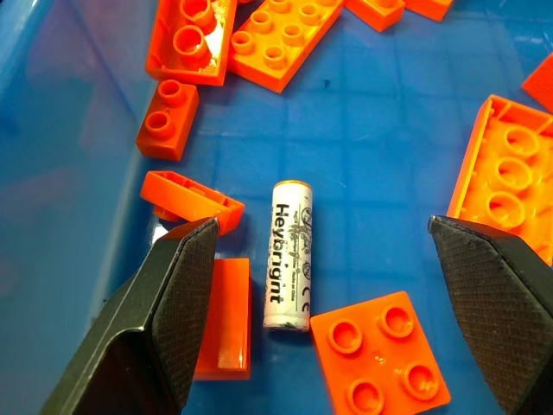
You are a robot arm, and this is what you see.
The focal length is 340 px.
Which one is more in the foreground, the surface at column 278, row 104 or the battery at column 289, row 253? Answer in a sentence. In the comparison between the surface at column 278, row 104 and the battery at column 289, row 253, the closer to the camera is the battery at column 289, row 253.
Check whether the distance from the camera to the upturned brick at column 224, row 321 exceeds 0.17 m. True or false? False
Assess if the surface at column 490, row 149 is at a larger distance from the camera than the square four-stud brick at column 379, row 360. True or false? True
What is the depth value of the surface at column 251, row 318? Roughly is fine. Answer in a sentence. In camera coordinates, the surface at column 251, row 318 has a depth of 11 cm.
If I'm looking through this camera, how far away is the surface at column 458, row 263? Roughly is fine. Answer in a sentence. The surface at column 458, row 263 has a depth from the camera of 9 cm.
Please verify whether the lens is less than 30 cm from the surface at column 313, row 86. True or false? True
